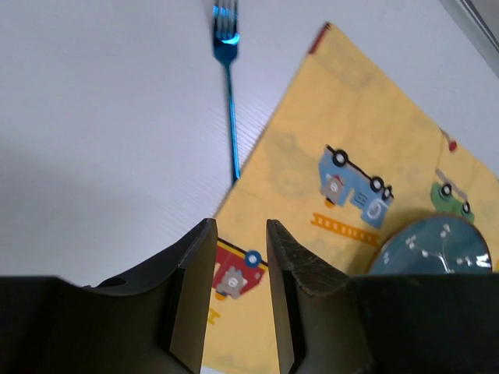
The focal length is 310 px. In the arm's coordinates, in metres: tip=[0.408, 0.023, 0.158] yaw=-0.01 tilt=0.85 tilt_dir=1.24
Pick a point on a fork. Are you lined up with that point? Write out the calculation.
Fork: pixel (226, 35)
Spot straight below the gripper: (194, 195)
Error right in the picture ≈ 0.032 m
Error up in the picture ≈ 0.144 m
Picture right, in the arm's axes = (cos(yaw), sin(yaw)) = (cos(-0.01), sin(-0.01)) = (1.000, -0.010)
Picture up, in the arm's axes = (-sin(yaw), cos(yaw)) = (0.010, 1.000)
Move = error right * picture right + error up * picture up = 0.032 * (1.000, -0.010) + 0.144 * (0.010, 1.000) = (0.033, 0.144) m
Target = tip + move = (0.408, 0.023) + (0.033, 0.144) = (0.441, 0.167) m
Distance to move = sqrt(0.033^2 + 0.144^2) = 0.148 m
Lined up (within 0.02 m)? 0.148 >= 0.02, so no
